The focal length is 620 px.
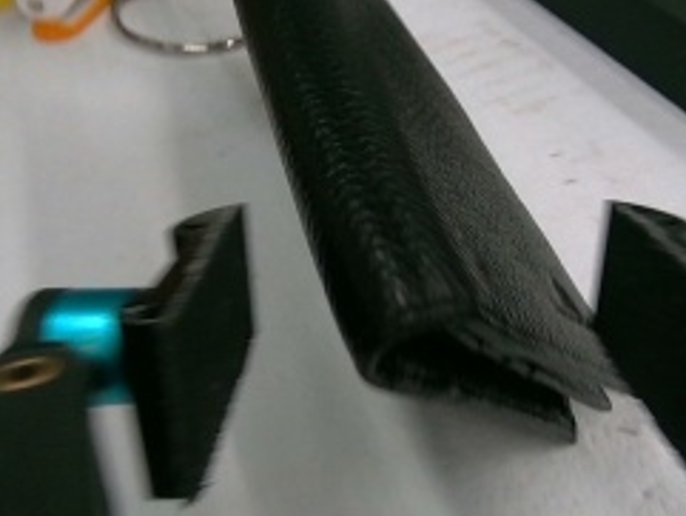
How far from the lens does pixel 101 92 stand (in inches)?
9.98

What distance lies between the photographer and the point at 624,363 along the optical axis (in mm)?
100

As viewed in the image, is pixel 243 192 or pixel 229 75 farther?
pixel 229 75

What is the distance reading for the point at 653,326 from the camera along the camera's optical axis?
91mm

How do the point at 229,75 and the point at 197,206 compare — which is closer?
the point at 197,206

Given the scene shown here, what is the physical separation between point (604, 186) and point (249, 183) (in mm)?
123

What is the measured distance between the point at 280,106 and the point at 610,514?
117mm

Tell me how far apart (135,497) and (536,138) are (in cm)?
18.0

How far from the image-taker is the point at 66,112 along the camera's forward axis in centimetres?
24.5

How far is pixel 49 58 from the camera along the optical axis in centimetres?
27.1

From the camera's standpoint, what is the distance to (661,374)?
0.089 metres

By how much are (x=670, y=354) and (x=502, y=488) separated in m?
0.068

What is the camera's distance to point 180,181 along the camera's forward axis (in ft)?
0.710

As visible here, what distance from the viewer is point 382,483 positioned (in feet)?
0.467

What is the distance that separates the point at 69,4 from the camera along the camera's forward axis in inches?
11.46

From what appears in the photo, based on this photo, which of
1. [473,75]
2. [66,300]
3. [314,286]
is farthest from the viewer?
[473,75]

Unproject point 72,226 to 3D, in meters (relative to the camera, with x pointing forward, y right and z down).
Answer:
(0.202, -0.086, -0.010)

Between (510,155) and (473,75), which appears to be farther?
(473,75)

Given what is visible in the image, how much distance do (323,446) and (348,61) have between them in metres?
0.089

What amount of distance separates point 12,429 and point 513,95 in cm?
23.0

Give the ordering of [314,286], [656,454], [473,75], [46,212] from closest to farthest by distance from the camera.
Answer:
1. [656,454]
2. [314,286]
3. [46,212]
4. [473,75]

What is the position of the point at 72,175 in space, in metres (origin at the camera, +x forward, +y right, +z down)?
(0.219, -0.093, -0.028)

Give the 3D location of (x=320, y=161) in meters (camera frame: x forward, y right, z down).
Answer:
(0.109, -0.004, -0.017)
